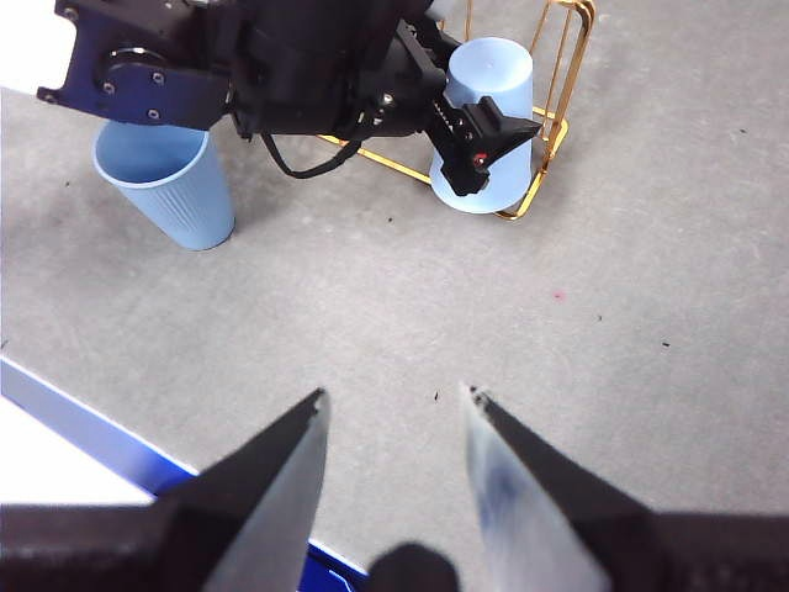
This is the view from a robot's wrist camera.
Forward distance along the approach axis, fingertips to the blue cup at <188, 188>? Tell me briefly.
Looks like 11.0 inches.
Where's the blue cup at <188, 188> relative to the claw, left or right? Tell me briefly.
Left, as far as I can tell.
